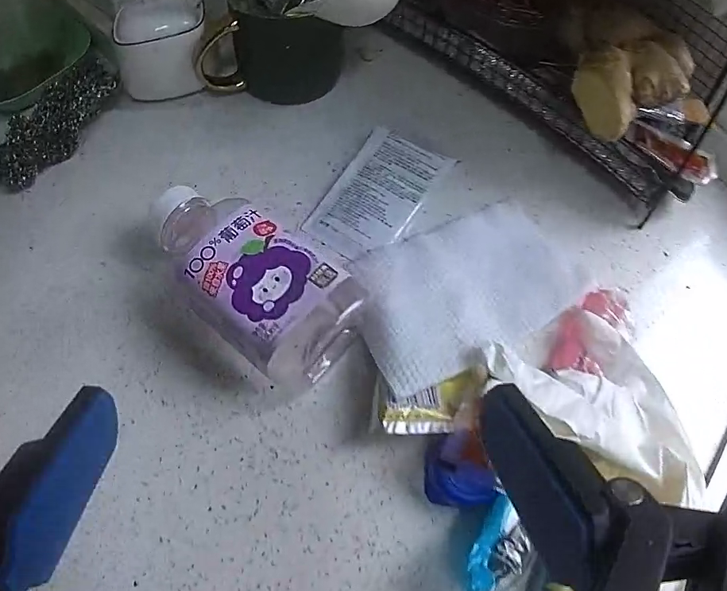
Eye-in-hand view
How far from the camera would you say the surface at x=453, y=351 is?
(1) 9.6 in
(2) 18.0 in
1

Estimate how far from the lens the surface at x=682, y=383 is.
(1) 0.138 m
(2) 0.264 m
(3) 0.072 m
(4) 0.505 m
2

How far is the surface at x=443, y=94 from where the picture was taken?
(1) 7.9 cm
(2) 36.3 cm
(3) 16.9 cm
2

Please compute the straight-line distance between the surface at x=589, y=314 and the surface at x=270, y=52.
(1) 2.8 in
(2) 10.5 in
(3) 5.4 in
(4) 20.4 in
2

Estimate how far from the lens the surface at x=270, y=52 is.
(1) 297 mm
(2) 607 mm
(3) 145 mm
1

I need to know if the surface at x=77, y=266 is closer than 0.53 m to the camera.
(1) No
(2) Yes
2

